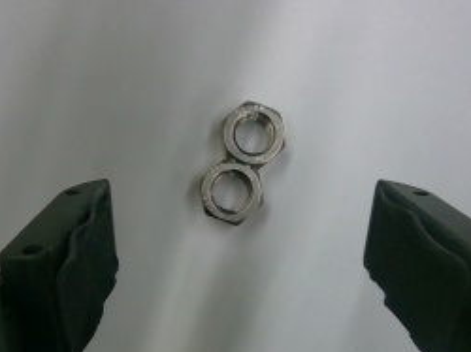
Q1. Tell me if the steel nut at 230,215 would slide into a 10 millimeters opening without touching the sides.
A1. No

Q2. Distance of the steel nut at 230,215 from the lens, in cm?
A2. It's 14.2 centimeters away.

